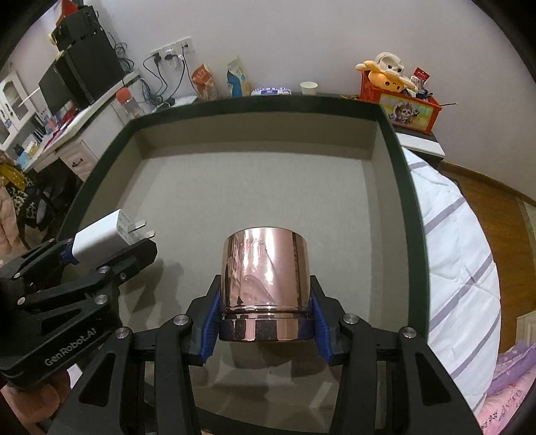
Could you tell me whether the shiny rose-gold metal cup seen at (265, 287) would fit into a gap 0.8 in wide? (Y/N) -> N.
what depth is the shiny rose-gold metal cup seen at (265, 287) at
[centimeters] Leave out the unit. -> 8.6
